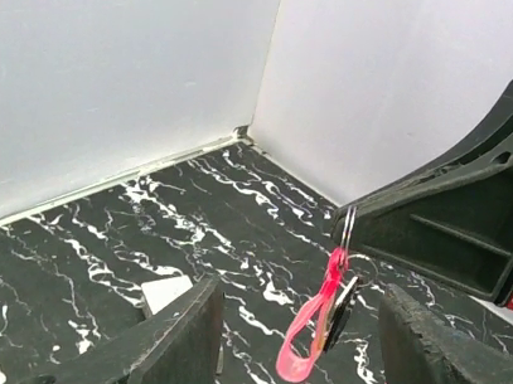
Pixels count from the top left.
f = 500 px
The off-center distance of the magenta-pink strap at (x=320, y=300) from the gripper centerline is 1 cm to the right.
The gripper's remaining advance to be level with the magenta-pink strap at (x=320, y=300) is 4 cm.
